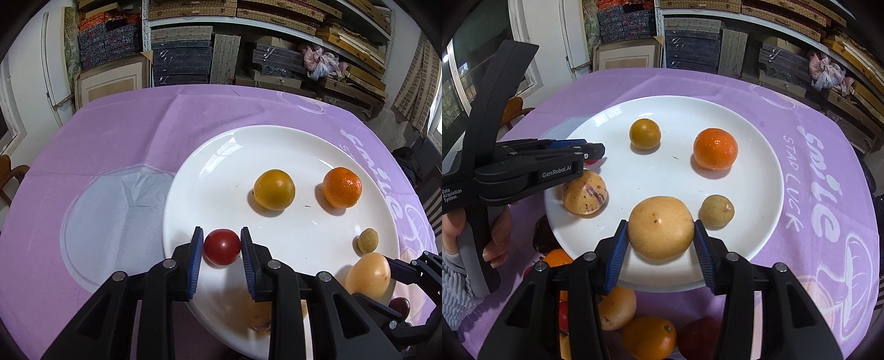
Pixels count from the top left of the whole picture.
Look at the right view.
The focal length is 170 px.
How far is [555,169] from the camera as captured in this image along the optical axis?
94 millimetres

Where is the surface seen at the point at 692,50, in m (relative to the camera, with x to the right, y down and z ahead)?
(0.226, -0.906, 0.894)

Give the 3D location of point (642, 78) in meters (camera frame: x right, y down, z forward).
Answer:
(-0.050, -0.295, 0.418)

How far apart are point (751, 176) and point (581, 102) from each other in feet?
1.32

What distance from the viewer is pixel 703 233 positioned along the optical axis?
100 millimetres

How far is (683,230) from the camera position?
105 millimetres

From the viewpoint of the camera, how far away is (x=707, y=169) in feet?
0.60

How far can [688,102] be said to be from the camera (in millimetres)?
234

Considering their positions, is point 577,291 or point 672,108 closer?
point 577,291

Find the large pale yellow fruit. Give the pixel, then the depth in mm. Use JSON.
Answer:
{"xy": [660, 231], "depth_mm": 103}

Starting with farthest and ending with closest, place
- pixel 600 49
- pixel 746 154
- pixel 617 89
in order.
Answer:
pixel 600 49 → pixel 617 89 → pixel 746 154

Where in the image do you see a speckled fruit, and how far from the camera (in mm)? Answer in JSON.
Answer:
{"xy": [584, 191], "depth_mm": 136}

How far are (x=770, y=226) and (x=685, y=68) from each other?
1.27 meters

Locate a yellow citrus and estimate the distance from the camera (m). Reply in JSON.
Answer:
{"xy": [645, 134], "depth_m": 0.187}

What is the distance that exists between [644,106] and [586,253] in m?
0.23

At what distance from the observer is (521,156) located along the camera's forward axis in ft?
0.27

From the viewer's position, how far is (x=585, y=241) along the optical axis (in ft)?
0.42

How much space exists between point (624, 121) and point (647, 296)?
22.4 centimetres

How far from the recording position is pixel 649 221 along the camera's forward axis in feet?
0.35

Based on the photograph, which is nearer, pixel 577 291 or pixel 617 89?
pixel 577 291

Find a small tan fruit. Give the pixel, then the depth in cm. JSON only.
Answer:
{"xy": [716, 210], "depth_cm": 13.1}
